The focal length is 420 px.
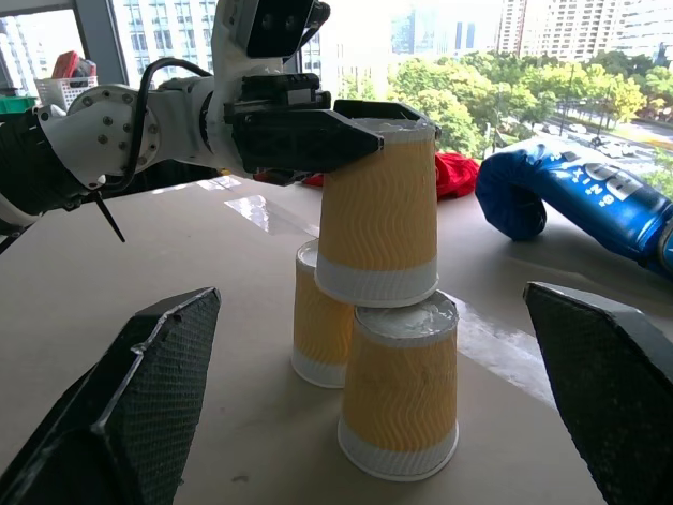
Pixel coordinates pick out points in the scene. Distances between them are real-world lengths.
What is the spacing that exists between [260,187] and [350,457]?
55.0 cm

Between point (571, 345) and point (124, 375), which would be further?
point (571, 345)

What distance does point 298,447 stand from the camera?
0.234m

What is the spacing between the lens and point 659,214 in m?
0.373

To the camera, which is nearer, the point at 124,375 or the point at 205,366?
the point at 124,375

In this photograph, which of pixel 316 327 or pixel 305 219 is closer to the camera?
pixel 316 327

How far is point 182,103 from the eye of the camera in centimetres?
27.0

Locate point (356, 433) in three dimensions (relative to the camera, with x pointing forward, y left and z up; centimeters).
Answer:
(22.4, -1.0, -9.6)

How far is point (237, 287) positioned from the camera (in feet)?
1.327

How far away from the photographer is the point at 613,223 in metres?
0.390

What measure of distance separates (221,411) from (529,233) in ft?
1.249

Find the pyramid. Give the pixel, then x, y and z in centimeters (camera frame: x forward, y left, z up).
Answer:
(377, 318), at (21.4, -2.1, -3.4)

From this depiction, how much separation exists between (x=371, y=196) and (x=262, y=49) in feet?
0.376

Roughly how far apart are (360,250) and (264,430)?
0.126 meters

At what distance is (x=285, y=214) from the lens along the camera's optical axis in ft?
1.937

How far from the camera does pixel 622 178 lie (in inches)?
15.55

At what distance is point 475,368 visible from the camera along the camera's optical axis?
0.944 feet

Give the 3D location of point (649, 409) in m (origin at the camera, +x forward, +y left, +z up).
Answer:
(0.063, -0.047, -0.023)
